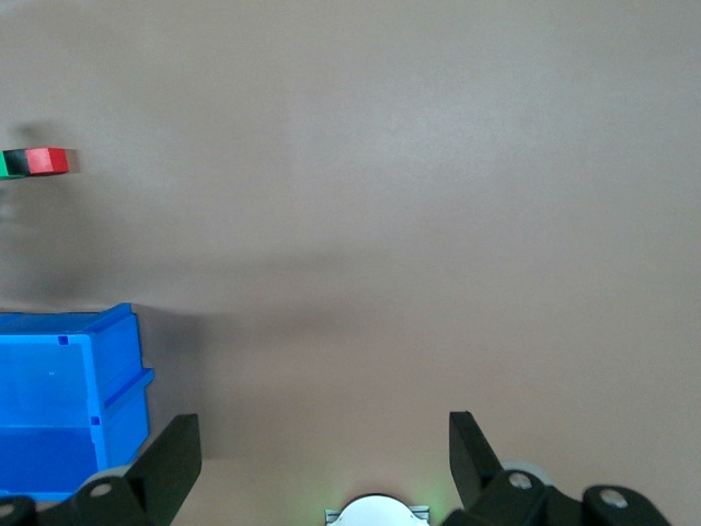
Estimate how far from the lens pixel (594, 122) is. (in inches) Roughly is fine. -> roughly 24in
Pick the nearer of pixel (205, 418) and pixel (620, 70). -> pixel (620, 70)
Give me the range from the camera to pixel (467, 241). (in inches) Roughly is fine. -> roughly 26in
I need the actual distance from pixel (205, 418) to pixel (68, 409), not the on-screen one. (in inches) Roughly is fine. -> roughly 9in
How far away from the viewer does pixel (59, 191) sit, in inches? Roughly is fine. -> roughly 27in
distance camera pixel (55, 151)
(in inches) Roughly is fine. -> roughly 25in
